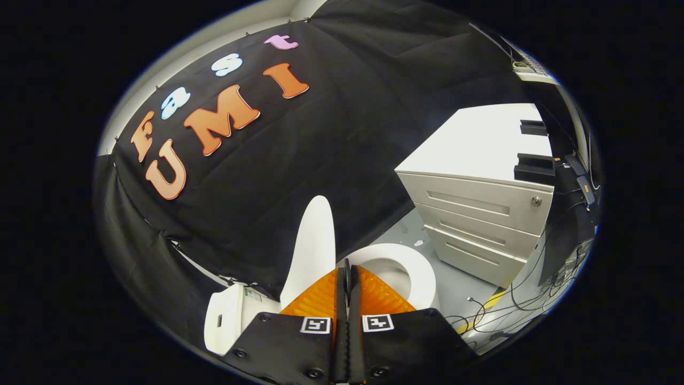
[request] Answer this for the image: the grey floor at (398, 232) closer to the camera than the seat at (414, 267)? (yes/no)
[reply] No
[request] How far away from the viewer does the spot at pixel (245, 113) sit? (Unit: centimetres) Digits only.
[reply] 73.3
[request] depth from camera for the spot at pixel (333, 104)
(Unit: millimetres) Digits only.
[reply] 899
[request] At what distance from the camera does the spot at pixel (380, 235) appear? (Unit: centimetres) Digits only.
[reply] 146.1
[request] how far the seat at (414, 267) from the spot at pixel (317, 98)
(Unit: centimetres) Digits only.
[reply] 105.5
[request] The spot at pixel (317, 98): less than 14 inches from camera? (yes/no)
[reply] No
